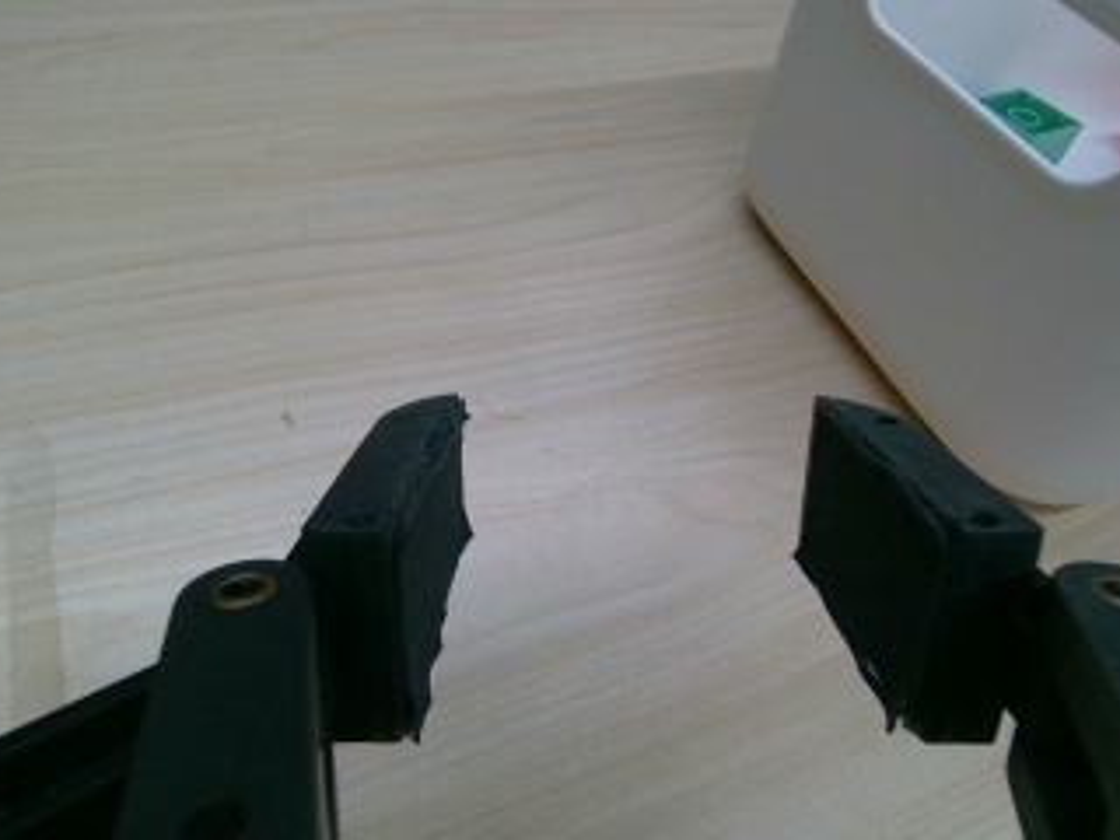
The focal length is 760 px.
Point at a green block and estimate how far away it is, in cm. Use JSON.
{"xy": [1041, 124], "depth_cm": 30.0}
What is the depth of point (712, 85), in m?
0.332
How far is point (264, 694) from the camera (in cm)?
5.8
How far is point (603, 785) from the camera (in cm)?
15.9
